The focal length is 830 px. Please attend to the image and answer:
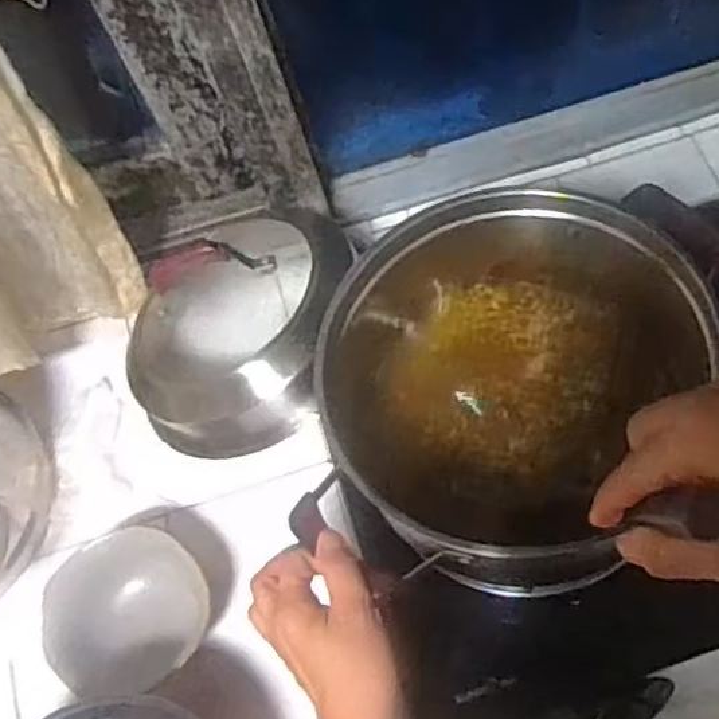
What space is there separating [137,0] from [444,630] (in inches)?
20.55

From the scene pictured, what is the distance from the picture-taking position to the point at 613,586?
1.953 feet

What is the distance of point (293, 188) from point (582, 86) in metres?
0.308

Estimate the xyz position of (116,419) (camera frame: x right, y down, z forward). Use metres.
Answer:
(-0.214, 0.059, 0.798)

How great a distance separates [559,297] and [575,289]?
14 millimetres

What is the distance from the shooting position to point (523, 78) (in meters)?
0.833

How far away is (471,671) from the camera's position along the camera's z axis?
618mm

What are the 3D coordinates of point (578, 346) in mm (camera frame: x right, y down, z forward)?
(165, -9, 609)

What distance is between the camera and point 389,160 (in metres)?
0.858

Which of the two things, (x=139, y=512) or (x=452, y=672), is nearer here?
(x=452, y=672)

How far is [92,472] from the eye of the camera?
0.767 metres

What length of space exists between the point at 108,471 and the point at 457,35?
1.662ft

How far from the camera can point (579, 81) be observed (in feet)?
2.764

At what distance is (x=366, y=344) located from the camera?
0.609 meters

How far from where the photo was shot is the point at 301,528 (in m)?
0.507

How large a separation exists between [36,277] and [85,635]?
0.294 metres

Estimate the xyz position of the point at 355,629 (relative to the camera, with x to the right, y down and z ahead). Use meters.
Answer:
(-0.001, 0.150, 0.454)

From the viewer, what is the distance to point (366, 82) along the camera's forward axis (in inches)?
31.72

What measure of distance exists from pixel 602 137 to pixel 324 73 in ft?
0.922

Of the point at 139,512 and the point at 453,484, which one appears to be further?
the point at 139,512

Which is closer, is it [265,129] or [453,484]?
[453,484]
